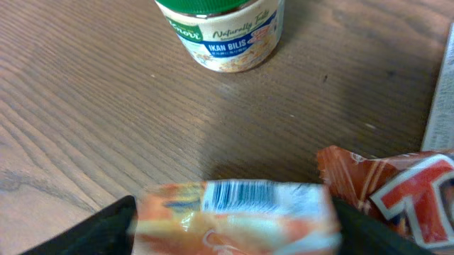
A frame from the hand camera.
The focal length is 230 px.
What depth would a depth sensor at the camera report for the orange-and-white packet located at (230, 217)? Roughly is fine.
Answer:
Approximately 0.07 meters
